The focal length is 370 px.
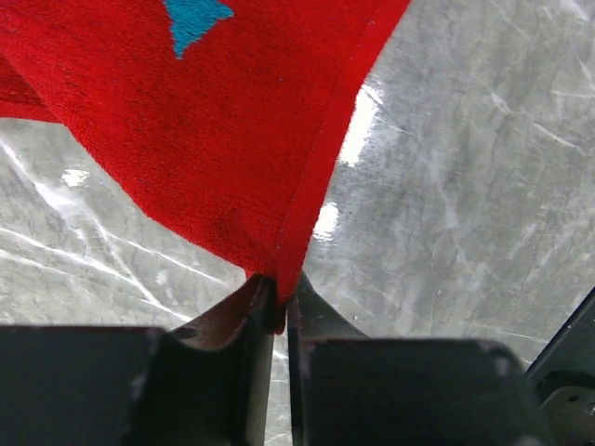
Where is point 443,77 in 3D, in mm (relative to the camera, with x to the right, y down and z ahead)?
(55, -55, 135)

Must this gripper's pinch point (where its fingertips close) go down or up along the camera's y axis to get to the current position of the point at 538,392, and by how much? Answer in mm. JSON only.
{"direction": "down", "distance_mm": 87}

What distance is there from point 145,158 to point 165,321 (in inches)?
3.62

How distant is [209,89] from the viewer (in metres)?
0.127

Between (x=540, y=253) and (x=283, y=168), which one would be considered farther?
(x=540, y=253)

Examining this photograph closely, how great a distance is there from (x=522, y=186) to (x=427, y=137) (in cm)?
5.2

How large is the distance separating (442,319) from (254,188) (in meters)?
0.127

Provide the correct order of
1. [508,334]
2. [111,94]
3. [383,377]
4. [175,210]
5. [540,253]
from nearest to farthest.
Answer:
1. [383,377]
2. [111,94]
3. [175,210]
4. [540,253]
5. [508,334]

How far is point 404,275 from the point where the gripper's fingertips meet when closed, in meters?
0.067

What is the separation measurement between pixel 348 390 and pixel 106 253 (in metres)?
0.163

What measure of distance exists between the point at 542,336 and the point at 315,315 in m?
0.183

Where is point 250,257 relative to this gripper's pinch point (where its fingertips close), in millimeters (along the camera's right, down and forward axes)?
(-13, -4, 5)

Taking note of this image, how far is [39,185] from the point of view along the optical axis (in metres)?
0.149

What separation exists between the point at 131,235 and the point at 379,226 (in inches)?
4.39

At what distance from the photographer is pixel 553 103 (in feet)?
0.463

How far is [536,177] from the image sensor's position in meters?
0.156

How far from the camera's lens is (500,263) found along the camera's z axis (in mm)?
178

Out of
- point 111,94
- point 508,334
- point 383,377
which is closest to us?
point 383,377

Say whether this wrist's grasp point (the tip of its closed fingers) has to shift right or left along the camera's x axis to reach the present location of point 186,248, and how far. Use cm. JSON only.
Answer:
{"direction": "left", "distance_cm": 4.4}

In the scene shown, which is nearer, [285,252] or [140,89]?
[140,89]

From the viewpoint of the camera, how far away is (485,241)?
0.561ft

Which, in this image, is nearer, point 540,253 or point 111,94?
point 111,94

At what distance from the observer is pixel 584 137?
148 mm

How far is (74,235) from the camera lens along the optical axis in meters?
0.161

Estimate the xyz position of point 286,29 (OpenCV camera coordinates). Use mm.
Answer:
(-3, -66, 121)

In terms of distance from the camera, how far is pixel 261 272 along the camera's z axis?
0.414 ft

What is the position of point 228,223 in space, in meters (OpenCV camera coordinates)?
(-0.027, -0.001, 0.147)
